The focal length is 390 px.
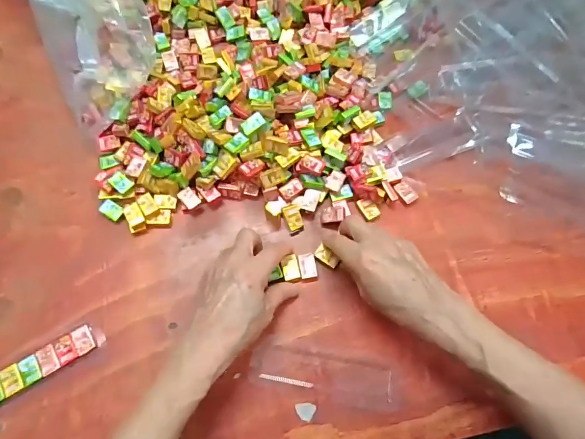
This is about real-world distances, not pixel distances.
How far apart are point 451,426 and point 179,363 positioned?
0.248 m

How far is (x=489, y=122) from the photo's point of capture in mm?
450

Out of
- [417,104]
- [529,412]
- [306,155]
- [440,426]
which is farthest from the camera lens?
[417,104]

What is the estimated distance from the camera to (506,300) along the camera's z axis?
0.391 m

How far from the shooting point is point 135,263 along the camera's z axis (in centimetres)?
40.7

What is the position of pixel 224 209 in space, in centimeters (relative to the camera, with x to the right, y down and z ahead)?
(-7.6, -1.1, 43.0)

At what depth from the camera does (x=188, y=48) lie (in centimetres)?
51.3

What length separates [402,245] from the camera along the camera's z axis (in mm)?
352

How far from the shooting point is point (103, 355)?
36.9 cm

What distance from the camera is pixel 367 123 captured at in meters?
0.450

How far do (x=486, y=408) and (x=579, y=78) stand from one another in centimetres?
38.8

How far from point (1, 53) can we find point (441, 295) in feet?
2.024

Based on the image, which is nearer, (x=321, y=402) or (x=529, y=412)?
(x=529, y=412)

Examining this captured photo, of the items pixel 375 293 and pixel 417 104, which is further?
pixel 417 104

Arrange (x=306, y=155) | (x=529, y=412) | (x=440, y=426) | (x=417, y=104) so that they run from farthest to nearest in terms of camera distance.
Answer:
1. (x=417, y=104)
2. (x=306, y=155)
3. (x=440, y=426)
4. (x=529, y=412)

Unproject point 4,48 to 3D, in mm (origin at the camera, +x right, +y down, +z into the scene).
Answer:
(-386, -229, 517)

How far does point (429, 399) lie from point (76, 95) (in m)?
0.496

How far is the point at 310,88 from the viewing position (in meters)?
0.446

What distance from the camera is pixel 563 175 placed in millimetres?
426

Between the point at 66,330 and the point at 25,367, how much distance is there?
44 mm

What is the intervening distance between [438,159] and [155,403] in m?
0.380

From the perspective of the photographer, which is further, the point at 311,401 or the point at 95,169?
the point at 95,169

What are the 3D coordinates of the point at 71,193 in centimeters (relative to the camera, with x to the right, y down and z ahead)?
(-24.9, -2.9, 43.5)
